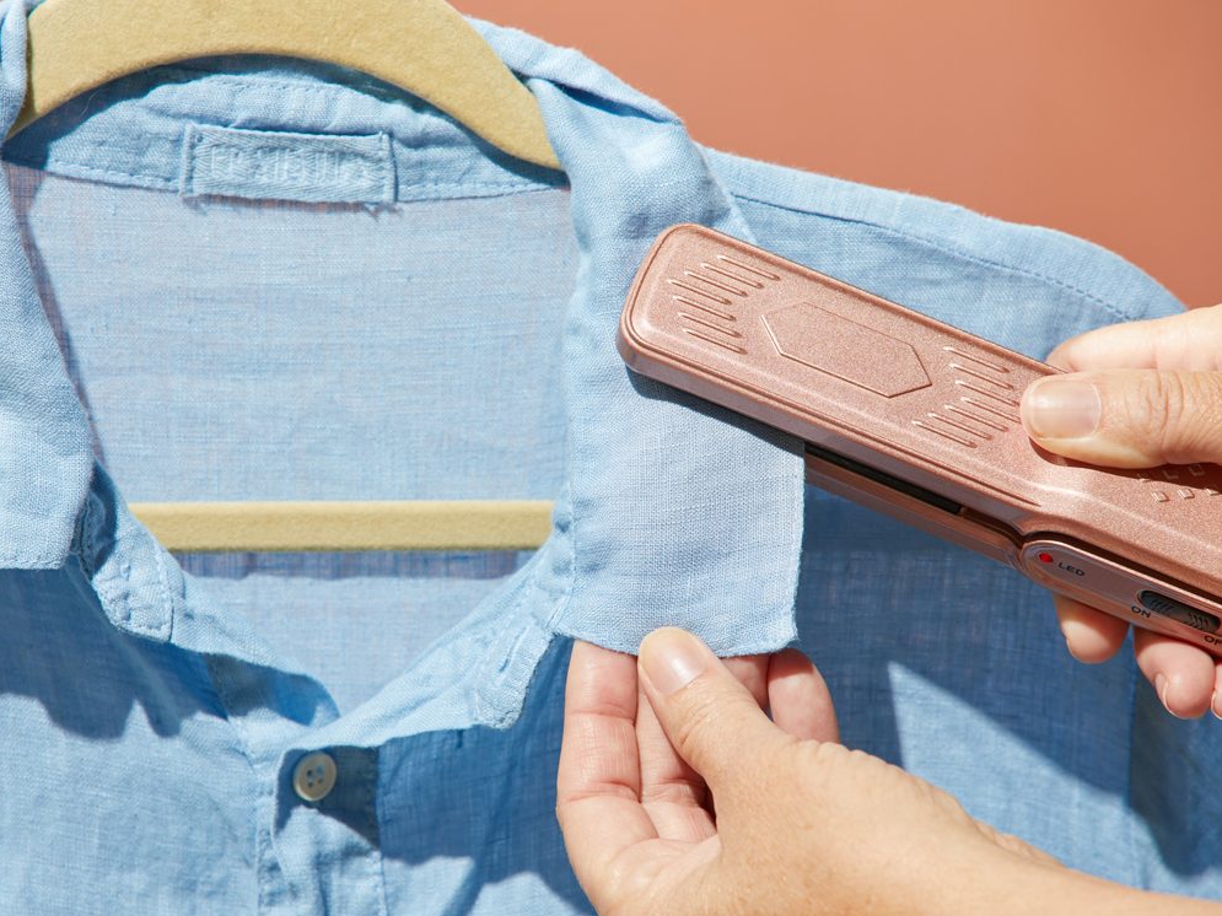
| point-to-point distance pixel <213, 553>–the fabric label tag @ <286, 165> | 11.7 centimeters |
| pixel <929, 490> distance from pixel <723, 200> | 9.5 centimeters |
| the fabric label tag distance to camera | 39.0 centimeters |
| pixel <456, 112> camera range | 37.2 centimeters |
| pixel <213, 553> observed depth | 41.4 centimeters |
